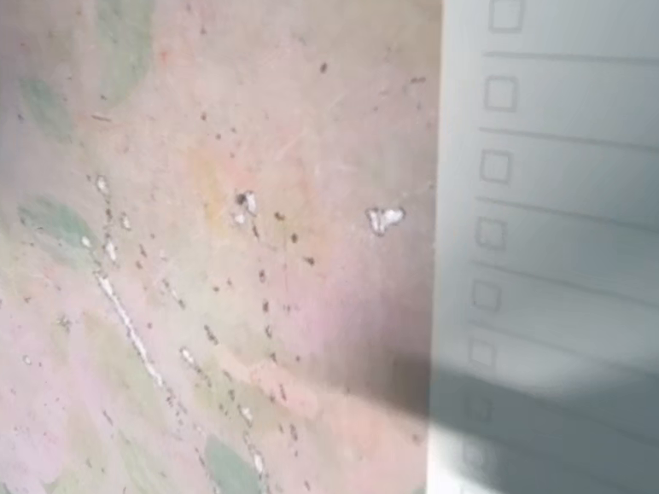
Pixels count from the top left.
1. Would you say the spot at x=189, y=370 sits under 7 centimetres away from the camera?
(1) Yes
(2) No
(2) No
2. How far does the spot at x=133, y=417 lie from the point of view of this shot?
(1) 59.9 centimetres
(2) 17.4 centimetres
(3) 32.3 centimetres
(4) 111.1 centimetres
(2) 17.4 centimetres
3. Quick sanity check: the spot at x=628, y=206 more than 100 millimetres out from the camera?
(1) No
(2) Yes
(1) No
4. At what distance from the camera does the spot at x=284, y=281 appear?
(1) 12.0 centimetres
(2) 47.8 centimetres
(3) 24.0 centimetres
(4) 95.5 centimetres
(1) 12.0 centimetres
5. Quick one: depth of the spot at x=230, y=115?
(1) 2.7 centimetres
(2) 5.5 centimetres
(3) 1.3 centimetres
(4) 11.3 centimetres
(4) 11.3 centimetres
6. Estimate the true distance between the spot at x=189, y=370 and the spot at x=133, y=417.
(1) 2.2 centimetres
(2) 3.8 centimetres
(2) 3.8 centimetres
